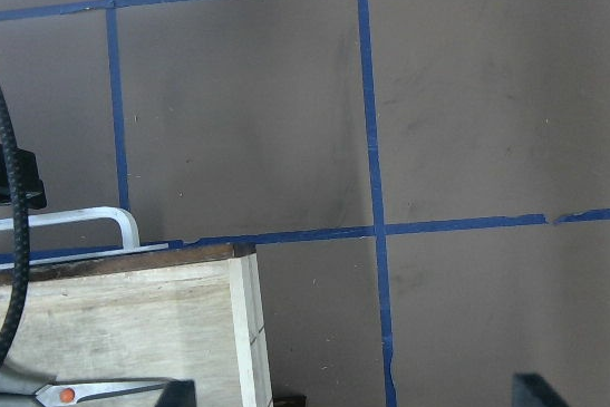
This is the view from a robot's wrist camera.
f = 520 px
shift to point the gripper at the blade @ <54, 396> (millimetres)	207 left, then 112 down
